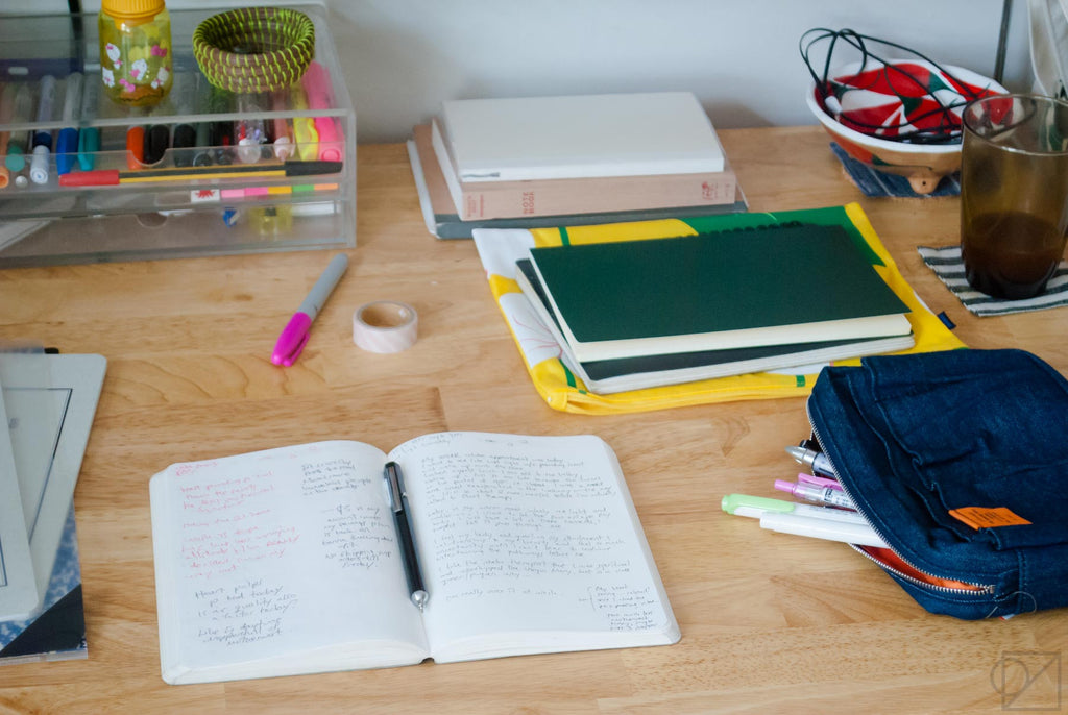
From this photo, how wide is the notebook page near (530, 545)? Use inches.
Approximately 6.0 inches.
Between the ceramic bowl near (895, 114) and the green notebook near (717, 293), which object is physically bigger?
The green notebook.
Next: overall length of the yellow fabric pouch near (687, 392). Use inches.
Approximately 11.2 inches.
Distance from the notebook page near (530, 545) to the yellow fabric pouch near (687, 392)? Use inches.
Approximately 7.1 inches.
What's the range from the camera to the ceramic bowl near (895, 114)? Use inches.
Approximately 52.9 inches.
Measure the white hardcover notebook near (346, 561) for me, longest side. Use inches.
Approximately 11.0 inches.
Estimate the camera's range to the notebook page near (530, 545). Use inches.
Approximately 37.8 inches.
